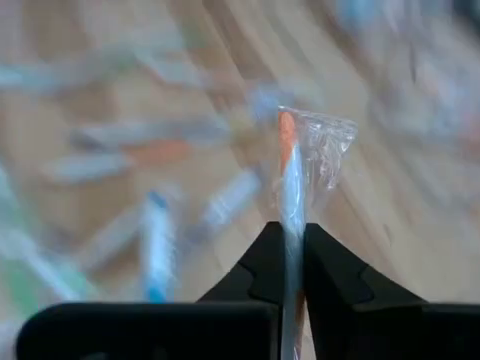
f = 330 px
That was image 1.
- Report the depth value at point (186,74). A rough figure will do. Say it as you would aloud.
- Thirteen inches.
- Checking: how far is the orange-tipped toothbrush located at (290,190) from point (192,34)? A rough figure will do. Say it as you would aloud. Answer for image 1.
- Thirteen inches.
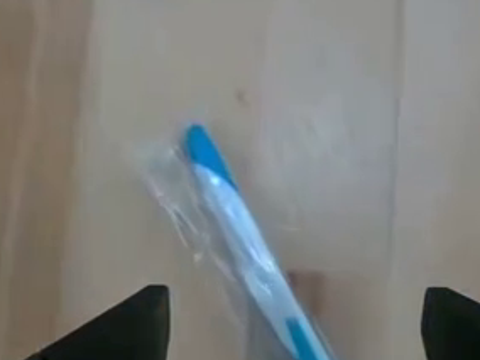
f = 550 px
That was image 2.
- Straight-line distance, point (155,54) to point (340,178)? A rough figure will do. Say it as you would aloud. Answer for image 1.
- Nine inches.
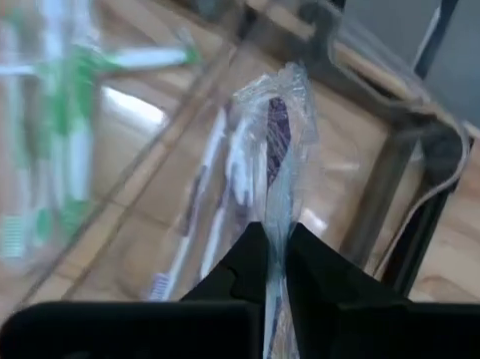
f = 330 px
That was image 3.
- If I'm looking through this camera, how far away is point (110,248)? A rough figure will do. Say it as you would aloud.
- Eleven inches.
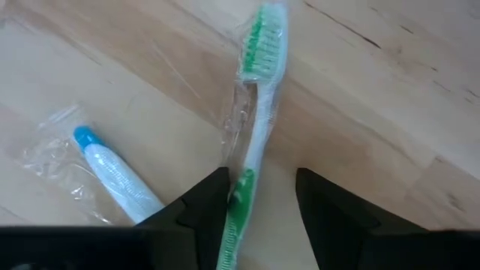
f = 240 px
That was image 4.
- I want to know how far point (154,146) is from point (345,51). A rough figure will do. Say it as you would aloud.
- Three inches.
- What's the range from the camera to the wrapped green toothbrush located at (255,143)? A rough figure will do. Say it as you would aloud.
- Four inches.
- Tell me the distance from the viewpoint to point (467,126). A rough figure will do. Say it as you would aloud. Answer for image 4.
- Four inches.
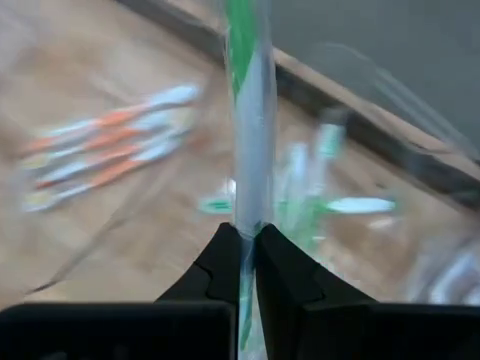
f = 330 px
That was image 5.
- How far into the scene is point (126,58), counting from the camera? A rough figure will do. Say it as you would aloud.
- Fourteen inches.
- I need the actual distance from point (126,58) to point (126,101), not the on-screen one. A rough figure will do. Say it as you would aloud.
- Two inches.
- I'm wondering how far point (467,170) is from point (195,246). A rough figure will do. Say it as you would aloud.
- Ten inches.
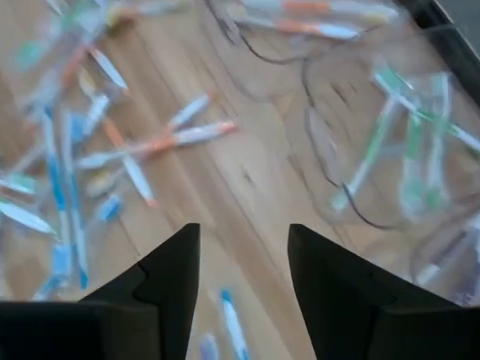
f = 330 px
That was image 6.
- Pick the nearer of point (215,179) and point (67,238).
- Point (67,238).
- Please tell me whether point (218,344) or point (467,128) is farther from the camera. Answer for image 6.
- Point (467,128).
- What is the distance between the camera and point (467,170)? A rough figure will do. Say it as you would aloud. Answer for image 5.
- Twelve inches.
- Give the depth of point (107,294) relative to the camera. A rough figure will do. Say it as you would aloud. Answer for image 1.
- Nine inches.
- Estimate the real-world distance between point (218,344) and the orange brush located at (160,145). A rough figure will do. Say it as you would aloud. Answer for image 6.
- Nine inches.
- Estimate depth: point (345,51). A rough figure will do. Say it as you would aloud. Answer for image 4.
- Four inches.
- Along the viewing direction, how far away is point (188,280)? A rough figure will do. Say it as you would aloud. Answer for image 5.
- Three inches.
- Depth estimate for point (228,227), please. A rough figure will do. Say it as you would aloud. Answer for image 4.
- Four inches.
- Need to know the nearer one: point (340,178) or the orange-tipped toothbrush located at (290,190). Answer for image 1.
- The orange-tipped toothbrush located at (290,190).
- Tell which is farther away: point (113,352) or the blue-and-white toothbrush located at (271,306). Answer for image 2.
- The blue-and-white toothbrush located at (271,306).
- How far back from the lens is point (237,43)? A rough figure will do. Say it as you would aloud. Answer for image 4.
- Four inches.
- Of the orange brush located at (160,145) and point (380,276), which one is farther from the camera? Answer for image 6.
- The orange brush located at (160,145).
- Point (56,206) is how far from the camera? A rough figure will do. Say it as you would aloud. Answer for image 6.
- Thirteen inches.
